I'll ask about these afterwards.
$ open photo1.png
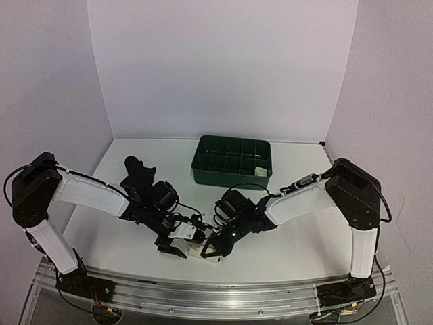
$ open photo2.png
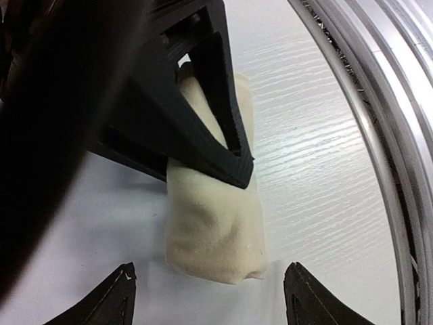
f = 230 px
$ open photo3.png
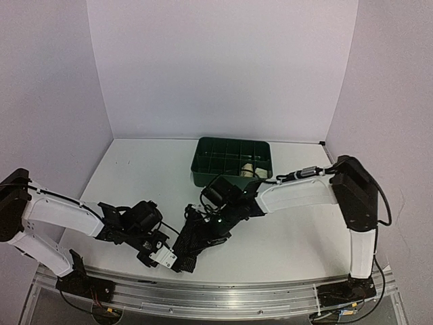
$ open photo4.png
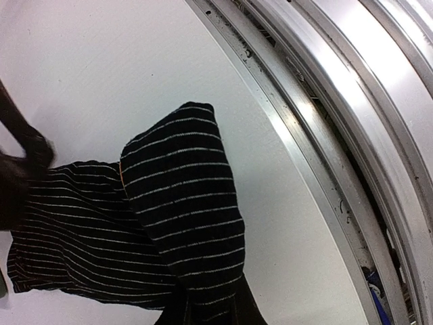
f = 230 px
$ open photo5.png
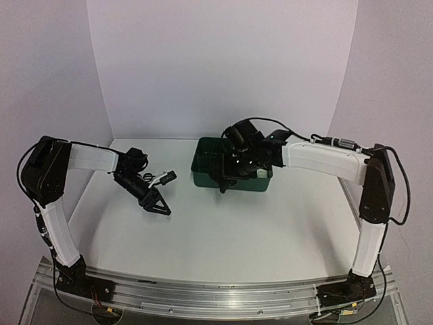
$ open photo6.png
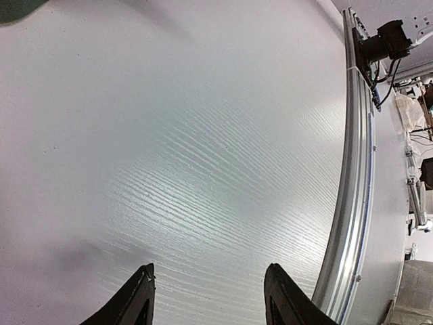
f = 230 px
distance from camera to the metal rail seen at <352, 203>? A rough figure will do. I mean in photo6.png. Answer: about 11 inches
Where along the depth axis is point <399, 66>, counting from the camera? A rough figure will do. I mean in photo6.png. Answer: about 21 inches
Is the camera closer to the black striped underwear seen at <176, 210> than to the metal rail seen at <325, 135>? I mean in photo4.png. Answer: yes
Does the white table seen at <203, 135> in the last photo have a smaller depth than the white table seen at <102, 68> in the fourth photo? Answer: no
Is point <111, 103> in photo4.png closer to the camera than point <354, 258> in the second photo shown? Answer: no
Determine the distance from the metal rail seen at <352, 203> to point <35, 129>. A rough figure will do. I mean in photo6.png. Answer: about 14 inches
